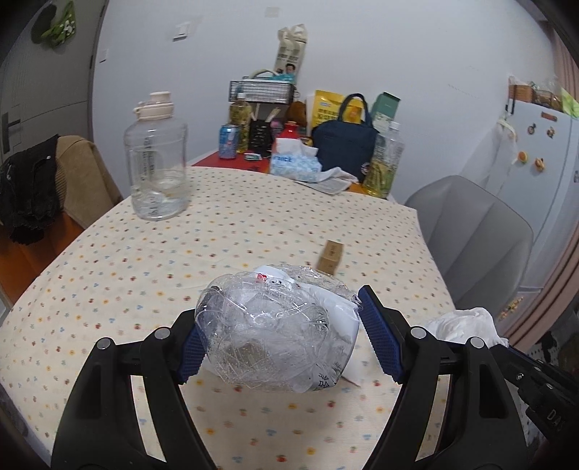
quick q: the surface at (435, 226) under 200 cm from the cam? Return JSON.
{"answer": true}
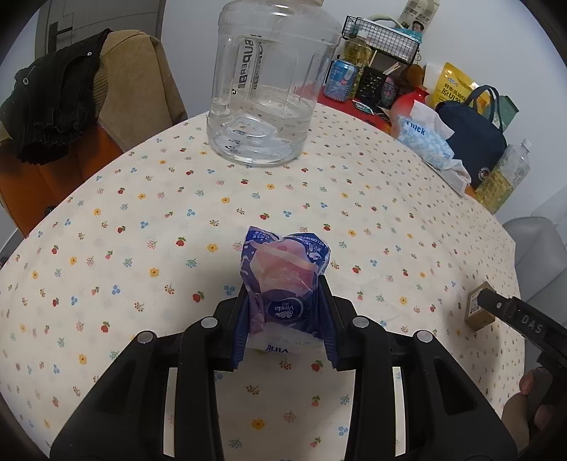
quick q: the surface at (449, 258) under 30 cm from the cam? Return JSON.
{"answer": true}
